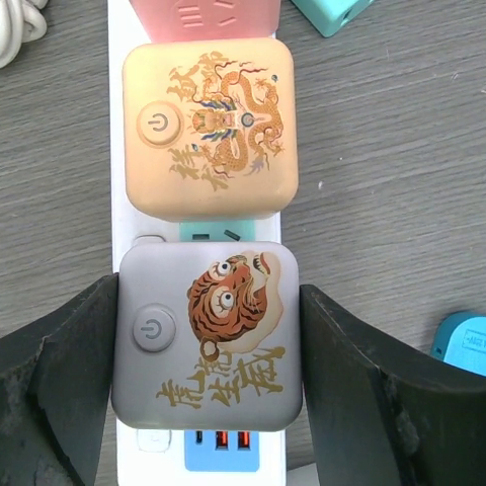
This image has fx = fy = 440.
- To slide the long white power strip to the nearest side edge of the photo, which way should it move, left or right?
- left
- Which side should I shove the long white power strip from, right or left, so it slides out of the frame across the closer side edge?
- right
